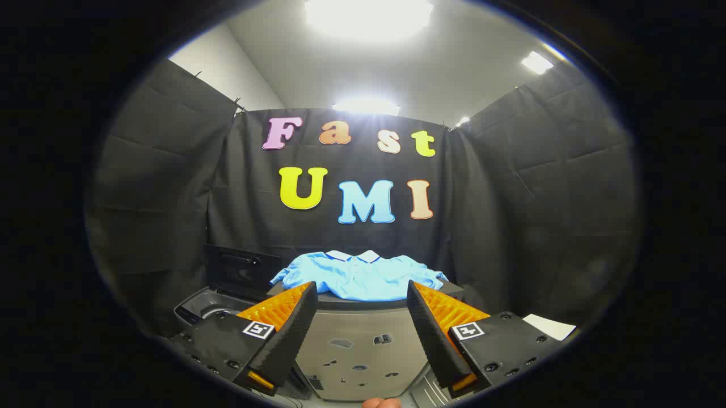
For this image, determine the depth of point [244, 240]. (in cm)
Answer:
around 96.3 cm
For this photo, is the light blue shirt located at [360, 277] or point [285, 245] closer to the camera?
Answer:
the light blue shirt located at [360, 277]
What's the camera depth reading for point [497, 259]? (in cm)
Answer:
around 81.2 cm
